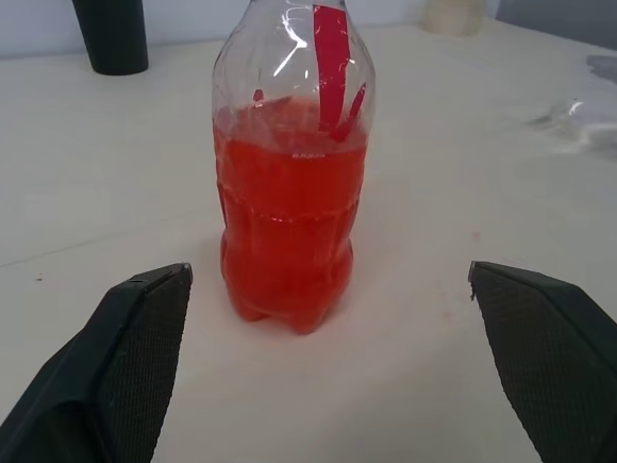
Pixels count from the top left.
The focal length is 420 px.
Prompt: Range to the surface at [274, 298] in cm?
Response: 17.3

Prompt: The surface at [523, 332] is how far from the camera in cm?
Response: 8.1

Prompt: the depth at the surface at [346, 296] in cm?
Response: 20.5

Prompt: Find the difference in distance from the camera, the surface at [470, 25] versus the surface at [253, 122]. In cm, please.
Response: 51.5

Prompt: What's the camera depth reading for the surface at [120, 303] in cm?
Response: 7.1

